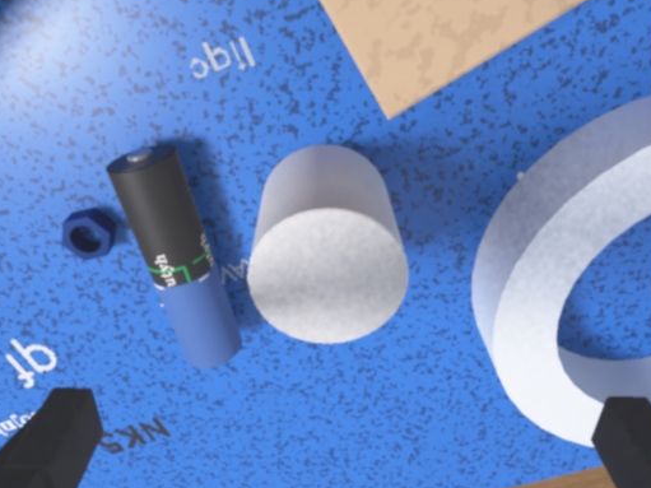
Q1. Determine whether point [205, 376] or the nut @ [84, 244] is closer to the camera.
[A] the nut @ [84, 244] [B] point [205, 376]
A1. A

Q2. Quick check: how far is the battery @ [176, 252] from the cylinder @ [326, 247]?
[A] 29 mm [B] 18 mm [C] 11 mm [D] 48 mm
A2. D

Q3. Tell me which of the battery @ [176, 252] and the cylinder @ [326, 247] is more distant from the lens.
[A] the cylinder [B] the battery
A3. B

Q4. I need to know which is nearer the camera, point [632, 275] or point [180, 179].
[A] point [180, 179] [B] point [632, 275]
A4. A

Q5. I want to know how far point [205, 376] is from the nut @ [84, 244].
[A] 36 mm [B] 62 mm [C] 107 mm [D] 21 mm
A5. B

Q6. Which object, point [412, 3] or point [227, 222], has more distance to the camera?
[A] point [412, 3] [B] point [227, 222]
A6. B

